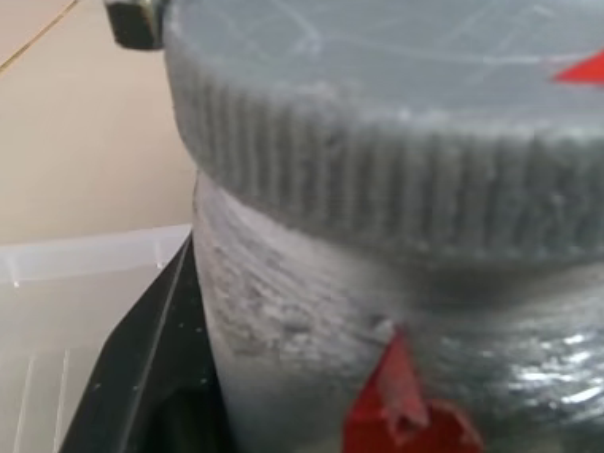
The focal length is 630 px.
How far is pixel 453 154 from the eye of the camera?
0.05 metres

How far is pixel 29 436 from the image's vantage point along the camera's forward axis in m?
0.21

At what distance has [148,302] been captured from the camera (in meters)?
0.07

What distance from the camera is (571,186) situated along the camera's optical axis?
1.89 inches

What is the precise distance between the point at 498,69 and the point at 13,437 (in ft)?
0.70

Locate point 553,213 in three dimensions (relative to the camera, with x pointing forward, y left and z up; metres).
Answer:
(0.049, -0.020, 0.001)

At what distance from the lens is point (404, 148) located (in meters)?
0.05

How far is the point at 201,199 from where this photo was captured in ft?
0.20

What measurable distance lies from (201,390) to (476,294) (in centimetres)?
2.7

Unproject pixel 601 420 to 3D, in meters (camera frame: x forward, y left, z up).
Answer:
(0.057, -0.027, -0.018)

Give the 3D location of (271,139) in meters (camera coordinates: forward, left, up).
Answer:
(0.053, 0.003, 0.007)

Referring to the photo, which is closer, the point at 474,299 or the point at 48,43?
the point at 474,299

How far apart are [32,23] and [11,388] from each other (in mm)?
415

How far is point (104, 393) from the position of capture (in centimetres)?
6.1

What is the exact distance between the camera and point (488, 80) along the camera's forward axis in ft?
0.17

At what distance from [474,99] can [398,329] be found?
0.02 m

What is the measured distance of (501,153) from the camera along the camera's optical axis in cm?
4.7

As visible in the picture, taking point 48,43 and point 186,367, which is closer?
point 186,367

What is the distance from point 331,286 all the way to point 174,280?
22 millimetres

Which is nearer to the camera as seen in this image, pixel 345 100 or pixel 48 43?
pixel 345 100

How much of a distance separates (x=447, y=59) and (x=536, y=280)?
0.02 m
